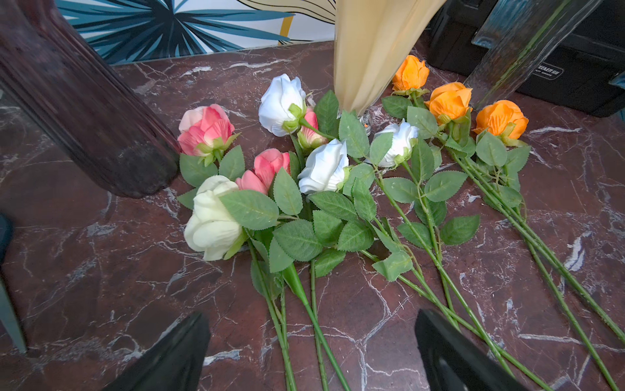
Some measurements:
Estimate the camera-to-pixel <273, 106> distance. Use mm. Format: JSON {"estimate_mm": 291}
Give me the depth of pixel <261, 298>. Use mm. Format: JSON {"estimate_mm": 257}
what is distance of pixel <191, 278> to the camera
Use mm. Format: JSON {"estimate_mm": 257}
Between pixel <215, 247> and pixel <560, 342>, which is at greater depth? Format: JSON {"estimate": "pixel <560, 342>"}
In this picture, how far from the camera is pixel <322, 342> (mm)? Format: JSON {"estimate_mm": 236}
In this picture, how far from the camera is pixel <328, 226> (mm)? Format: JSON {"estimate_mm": 254}
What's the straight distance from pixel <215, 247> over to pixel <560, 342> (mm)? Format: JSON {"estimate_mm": 426}
